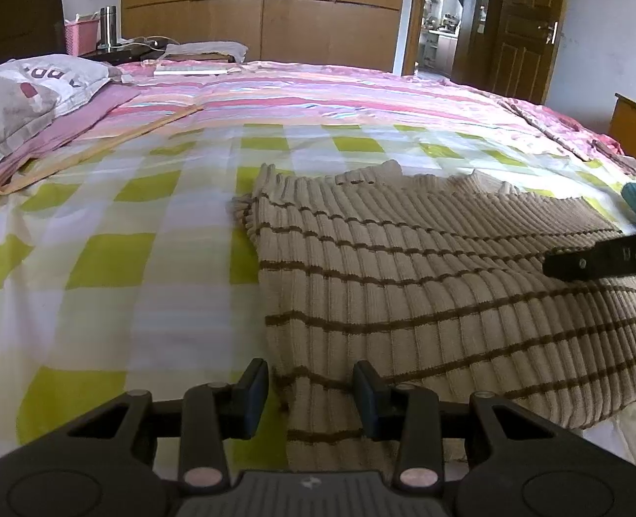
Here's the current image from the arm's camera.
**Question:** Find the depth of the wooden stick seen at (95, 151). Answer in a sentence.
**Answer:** Relative to the camera, the wooden stick seen at (95, 151) sits at a depth of 0.407 m.

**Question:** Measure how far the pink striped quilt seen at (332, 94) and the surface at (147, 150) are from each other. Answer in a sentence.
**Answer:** The actual distance between the pink striped quilt seen at (332, 94) and the surface at (147, 150) is close to 0.457 m.

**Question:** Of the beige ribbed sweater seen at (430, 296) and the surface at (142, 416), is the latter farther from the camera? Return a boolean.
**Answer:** False

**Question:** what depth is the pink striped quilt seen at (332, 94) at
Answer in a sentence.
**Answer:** Looking through the camera, the pink striped quilt seen at (332, 94) is about 0.729 m away.

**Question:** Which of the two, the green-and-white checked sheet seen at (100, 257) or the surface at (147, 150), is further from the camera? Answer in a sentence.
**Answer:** Of the green-and-white checked sheet seen at (100, 257) and the surface at (147, 150), the one sitting further away is the surface at (147, 150).

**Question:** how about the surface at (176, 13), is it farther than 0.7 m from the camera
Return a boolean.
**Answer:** True

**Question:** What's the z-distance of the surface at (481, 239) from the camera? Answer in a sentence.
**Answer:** The estimated depth of the surface at (481, 239) from the camera is 0.262 m.

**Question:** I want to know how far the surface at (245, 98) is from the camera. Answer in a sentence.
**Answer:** From the viewpoint of this photo, the surface at (245, 98) is 0.665 m away.

